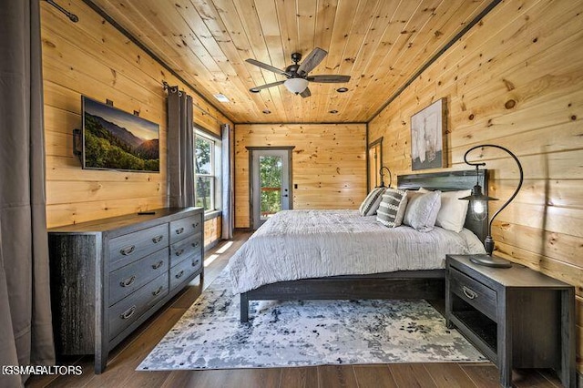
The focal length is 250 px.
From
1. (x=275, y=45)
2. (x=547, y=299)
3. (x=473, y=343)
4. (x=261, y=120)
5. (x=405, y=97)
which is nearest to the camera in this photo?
(x=547, y=299)

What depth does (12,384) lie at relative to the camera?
128cm

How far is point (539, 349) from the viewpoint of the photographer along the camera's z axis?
58.9 inches

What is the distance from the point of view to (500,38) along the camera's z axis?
80.4 inches

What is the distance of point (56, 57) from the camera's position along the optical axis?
1812 mm

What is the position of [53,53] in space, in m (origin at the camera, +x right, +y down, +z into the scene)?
(-1.70, -1.01, 1.79)

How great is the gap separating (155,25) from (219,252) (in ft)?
11.0

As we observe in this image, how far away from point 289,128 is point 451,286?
4.94 m

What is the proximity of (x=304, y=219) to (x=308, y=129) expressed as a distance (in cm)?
366

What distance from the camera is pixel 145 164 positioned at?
2639 millimetres

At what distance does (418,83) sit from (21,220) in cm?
421

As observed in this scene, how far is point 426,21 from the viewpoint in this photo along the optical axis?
2.31 m

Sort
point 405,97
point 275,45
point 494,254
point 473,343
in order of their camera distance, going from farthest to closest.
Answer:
point 405,97
point 275,45
point 494,254
point 473,343

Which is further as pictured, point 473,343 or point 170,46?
point 170,46

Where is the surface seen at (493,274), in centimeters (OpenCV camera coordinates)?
(131, 52, 163)

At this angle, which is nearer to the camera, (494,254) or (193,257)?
(494,254)

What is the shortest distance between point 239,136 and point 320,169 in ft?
7.12

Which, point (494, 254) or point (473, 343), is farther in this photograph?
point (494, 254)

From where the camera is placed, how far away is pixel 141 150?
2.58 meters

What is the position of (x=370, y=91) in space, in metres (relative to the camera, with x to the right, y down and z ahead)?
(1.30, -1.69, 4.14)

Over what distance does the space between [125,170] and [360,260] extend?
7.57 ft

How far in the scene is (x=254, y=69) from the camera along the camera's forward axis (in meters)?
3.23

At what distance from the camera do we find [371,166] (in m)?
5.93
